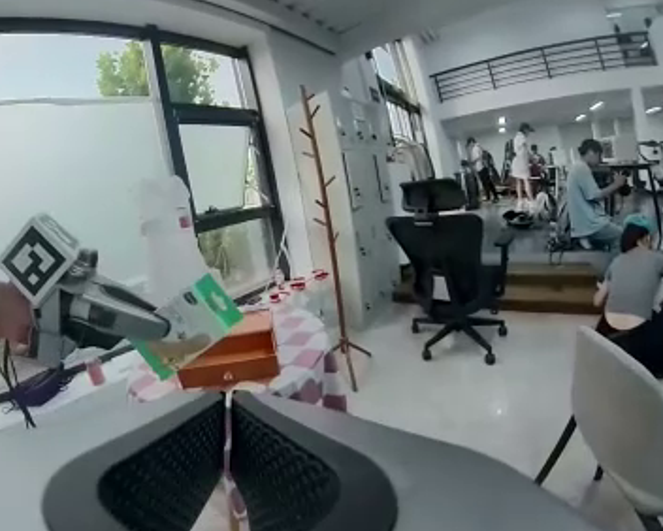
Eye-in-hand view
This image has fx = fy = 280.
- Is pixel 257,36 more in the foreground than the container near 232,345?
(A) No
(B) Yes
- (A)
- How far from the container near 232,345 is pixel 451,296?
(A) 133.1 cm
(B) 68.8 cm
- (A)
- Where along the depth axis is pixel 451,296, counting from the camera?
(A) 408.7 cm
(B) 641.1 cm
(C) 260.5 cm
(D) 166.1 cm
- (D)
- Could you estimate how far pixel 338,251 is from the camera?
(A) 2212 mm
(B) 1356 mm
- (A)
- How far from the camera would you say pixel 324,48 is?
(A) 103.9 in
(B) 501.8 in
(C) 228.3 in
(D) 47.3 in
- (A)
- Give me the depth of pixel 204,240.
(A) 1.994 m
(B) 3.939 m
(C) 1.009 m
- (A)
